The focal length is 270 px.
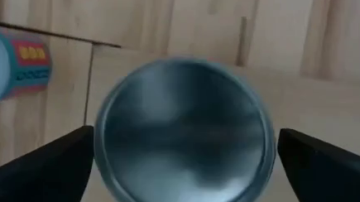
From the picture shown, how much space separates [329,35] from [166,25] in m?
0.136

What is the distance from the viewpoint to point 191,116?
0.313ft

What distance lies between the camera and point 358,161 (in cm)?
7.8

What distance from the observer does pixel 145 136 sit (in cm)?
9.7

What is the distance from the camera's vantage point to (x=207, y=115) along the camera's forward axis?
9.5 cm

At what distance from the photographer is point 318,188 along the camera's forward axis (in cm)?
8.7

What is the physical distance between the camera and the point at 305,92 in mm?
188

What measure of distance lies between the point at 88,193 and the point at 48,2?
17.7cm

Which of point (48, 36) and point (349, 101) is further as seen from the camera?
point (48, 36)

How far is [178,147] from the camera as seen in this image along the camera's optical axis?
96 mm

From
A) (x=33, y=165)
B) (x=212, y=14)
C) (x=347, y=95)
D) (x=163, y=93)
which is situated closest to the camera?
(x=33, y=165)

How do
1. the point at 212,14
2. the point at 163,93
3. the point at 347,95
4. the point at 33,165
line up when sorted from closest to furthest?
the point at 33,165
the point at 163,93
the point at 347,95
the point at 212,14

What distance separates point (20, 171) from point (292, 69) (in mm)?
218

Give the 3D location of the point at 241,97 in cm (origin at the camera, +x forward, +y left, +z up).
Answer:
(9.4, -2.1, 0.1)

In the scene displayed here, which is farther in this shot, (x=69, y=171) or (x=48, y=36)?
(x=48, y=36)

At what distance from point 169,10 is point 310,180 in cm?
18.5

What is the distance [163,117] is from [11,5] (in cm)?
23.8

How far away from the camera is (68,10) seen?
0.794 ft

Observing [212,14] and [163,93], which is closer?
[163,93]

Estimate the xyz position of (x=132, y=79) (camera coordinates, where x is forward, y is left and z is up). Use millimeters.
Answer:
(96, 17, 8)

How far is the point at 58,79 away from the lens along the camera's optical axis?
252mm

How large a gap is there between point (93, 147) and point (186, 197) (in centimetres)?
3.9

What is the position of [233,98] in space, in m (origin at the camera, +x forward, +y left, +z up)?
(0.094, -0.019, 0.001)
